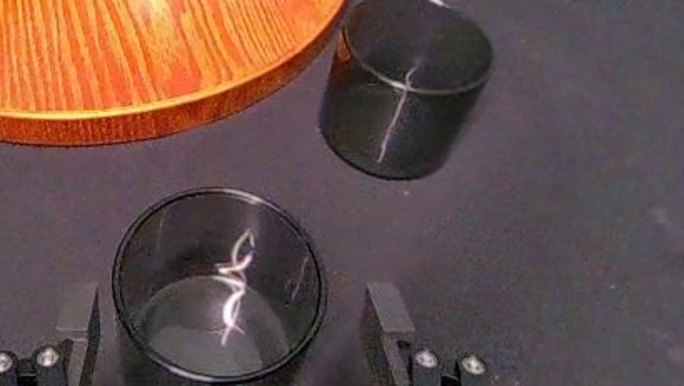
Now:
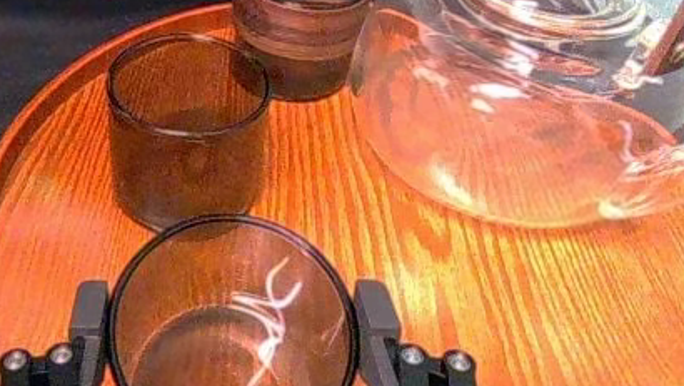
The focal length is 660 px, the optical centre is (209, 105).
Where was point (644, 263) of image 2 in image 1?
out of view
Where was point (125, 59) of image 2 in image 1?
out of view
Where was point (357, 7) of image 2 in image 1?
out of view
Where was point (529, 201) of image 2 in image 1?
out of view
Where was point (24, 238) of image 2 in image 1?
out of view
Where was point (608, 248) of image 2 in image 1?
out of view
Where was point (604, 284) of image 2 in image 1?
out of view
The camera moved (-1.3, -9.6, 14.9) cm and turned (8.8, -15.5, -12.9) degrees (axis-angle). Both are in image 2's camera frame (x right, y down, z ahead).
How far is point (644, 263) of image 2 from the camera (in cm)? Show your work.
In image 1: out of view, so can't triangulate
Depth by eye: about 27.5 cm
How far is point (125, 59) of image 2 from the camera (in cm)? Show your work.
In image 1: out of view, so can't triangulate
Depth by eye: about 28.2 cm
